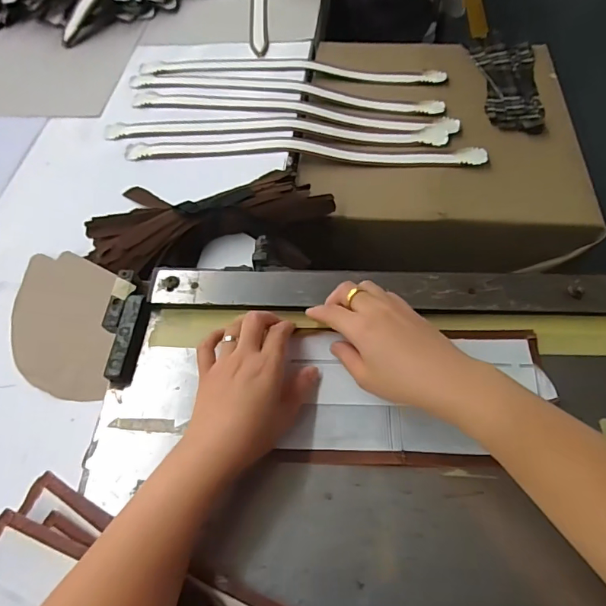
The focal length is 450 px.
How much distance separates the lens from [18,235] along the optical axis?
650 mm

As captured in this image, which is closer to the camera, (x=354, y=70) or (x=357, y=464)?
(x=357, y=464)

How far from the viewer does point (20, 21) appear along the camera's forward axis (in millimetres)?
961

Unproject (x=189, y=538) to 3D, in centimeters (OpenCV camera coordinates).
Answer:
(-7.1, 14.7, 27.9)

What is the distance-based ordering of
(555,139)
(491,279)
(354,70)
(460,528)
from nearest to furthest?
1. (460,528)
2. (491,279)
3. (555,139)
4. (354,70)

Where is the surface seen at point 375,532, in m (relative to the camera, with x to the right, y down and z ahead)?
(0.051, 0.160, 0.313)

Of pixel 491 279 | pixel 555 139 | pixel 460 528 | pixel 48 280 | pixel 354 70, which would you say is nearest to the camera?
pixel 460 528

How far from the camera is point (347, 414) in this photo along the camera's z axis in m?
0.362

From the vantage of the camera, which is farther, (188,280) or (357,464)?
(188,280)

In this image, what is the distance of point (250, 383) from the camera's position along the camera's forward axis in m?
0.323

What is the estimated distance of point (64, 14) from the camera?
3.075 ft

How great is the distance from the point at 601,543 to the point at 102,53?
3.528ft

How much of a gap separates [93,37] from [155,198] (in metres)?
0.496

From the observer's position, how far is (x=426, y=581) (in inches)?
11.89

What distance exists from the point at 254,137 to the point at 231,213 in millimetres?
223

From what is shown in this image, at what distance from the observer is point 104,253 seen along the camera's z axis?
59.8 cm

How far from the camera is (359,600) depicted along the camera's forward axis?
0.962 ft

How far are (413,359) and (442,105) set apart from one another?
0.634 meters

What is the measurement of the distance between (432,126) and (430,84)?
132 mm

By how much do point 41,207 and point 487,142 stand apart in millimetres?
704

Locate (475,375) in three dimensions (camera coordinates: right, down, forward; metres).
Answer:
(0.110, 0.046, 0.286)

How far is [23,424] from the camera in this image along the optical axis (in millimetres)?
513

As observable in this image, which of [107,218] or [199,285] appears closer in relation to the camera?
[199,285]
